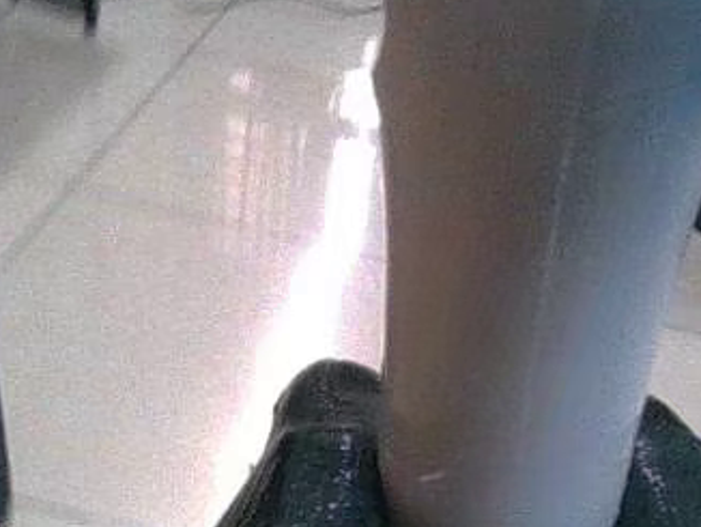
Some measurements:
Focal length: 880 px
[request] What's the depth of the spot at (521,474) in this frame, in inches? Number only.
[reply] 2.3
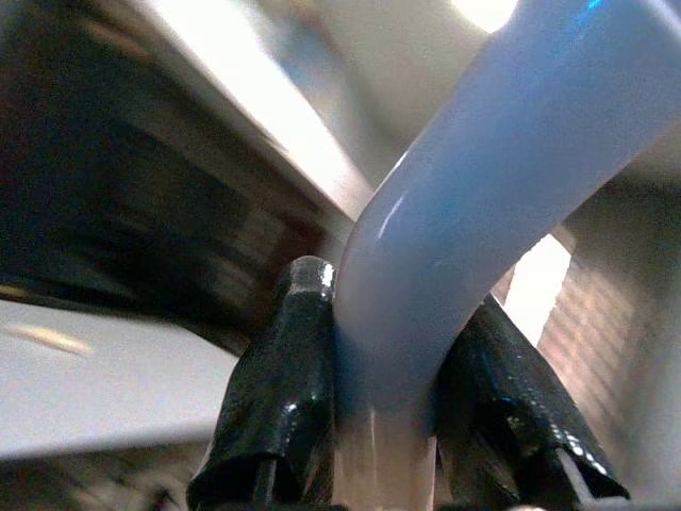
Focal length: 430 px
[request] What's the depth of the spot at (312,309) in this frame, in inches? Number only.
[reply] 2.9
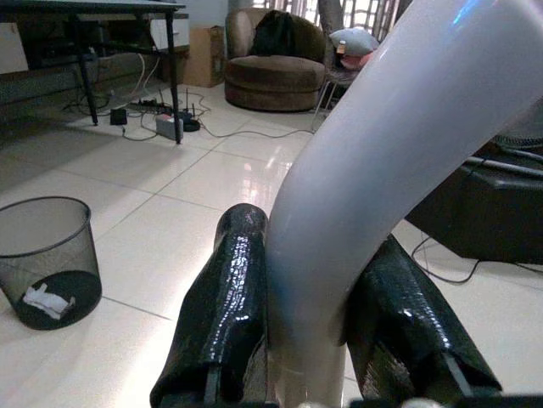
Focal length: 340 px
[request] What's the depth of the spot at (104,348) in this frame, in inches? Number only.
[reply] 30.6
